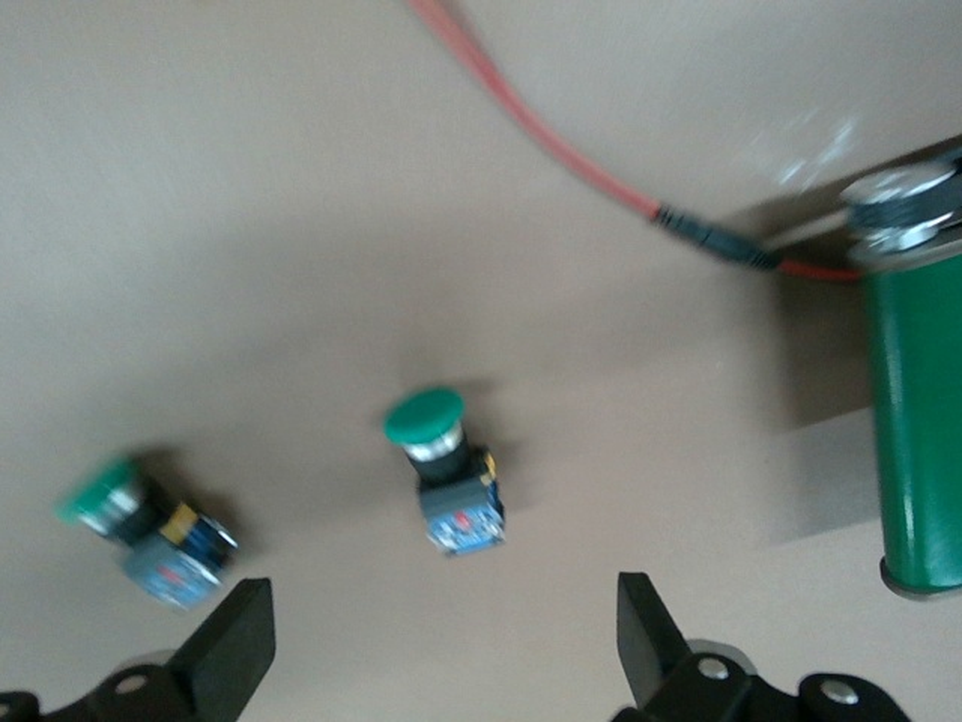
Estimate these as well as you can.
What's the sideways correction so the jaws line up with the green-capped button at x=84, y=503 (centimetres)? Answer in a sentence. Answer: To line the gripper up with the green-capped button at x=84, y=503, it needs to move 17.8 centimetres left.
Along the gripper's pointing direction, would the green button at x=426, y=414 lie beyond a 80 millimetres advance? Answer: yes
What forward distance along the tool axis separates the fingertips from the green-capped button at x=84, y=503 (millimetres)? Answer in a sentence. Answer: Ignoring sideways offset, the green-capped button at x=84, y=503 is ahead of the fingertips along the tool axis by 105 millimetres.
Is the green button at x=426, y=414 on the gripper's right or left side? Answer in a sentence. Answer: To center on the green button at x=426, y=414, the arm must translate left.
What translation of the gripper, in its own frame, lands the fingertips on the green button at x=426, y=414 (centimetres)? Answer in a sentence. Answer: The fingertips will meet the green button at x=426, y=414 after a gripper-frame move of 1.7 centimetres left, 3.2 centimetres up and 10.3 centimetres forward.
